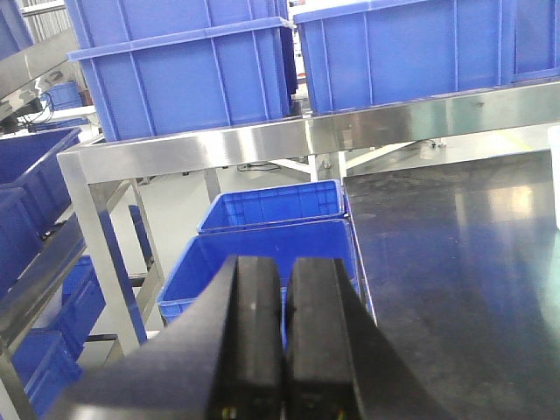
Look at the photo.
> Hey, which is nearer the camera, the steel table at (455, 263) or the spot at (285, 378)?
spot at (285, 378)
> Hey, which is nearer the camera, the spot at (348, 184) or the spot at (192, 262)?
spot at (348, 184)
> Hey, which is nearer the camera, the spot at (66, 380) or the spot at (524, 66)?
spot at (524, 66)
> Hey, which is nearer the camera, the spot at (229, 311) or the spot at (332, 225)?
spot at (229, 311)
